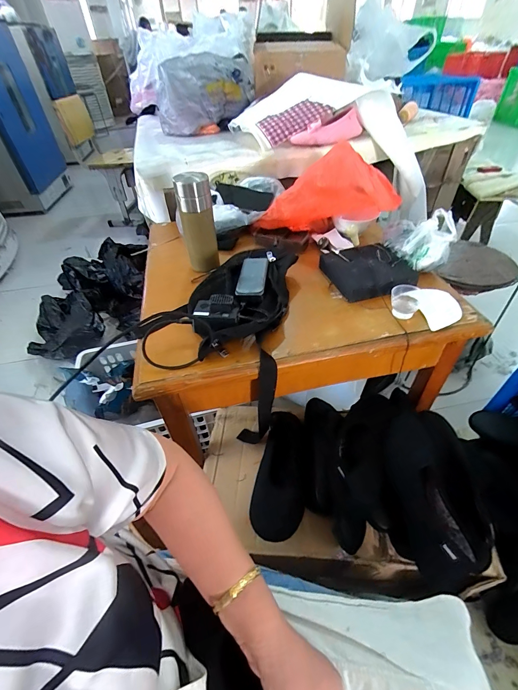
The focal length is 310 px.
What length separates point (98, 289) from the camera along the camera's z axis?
63.29 inches

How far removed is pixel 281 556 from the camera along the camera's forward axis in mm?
580

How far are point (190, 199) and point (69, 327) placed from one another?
0.96 meters

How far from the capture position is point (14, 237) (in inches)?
83.15

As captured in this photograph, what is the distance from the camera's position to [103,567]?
20.3 cm

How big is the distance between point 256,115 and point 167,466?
108.8 cm

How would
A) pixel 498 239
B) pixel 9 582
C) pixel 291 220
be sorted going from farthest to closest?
pixel 498 239 > pixel 291 220 > pixel 9 582

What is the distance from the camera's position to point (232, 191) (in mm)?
855

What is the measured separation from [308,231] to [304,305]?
0.825ft

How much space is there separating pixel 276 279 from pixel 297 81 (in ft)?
2.56

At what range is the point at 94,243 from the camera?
2.03 meters

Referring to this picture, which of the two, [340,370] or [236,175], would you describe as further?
[236,175]

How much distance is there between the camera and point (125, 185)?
2264 millimetres

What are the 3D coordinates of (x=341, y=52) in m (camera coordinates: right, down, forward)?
(0.267, -0.948, 1.021)

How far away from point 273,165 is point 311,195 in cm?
23.7

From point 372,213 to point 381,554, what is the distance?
2.320ft

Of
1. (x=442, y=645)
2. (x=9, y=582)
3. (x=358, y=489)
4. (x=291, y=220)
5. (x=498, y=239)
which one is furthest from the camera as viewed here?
(x=498, y=239)

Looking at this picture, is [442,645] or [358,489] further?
[358,489]

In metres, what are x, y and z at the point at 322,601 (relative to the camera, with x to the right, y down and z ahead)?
(0.083, 0.333, 0.409)

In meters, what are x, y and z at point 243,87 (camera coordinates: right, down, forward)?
(-0.051, -0.828, 1.011)

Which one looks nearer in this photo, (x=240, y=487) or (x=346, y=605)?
(x=346, y=605)

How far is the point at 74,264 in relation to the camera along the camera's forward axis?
1627 mm

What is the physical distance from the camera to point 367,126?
89.2 centimetres
